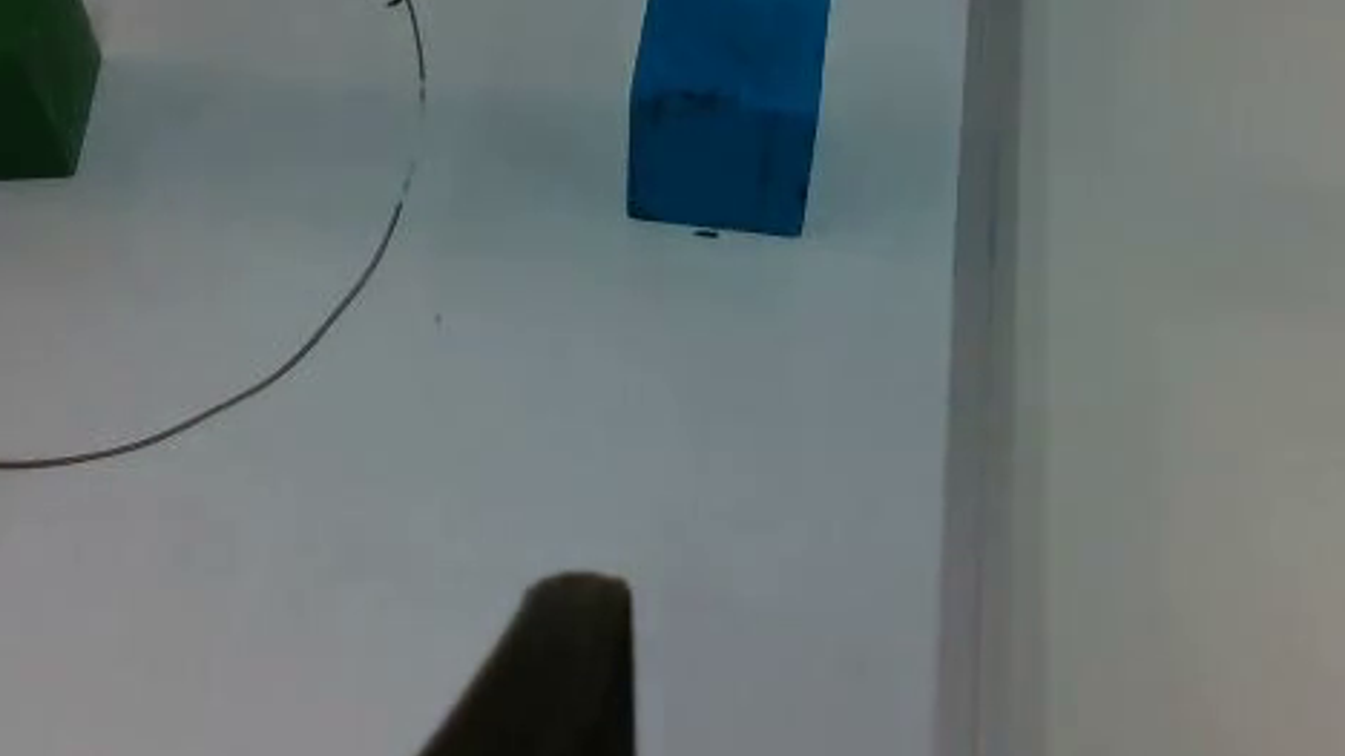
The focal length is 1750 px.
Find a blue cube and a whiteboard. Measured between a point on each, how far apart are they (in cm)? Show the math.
Blue cube: pixel (728, 102), depth ≈ 44.5 cm
Whiteboard: pixel (656, 492), depth ≈ 42.7 cm
Gap in the image plane ≈ 9.8 cm
Depth gap = 44.5 − 42.7 = 1.8 cm
Total distance = √(gap in the image plane² + depth gap²) = √(9.8² + 1.8²) = 10.0 cm
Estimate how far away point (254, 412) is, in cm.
44.1
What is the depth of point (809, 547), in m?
0.417
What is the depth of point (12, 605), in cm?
40.6
